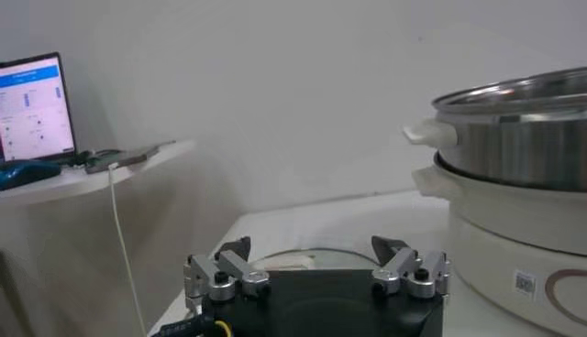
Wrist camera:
Operator: In the real world, how long is the handle at (433, 134)? I need it in cm.
Robot: 5.4 centimetres
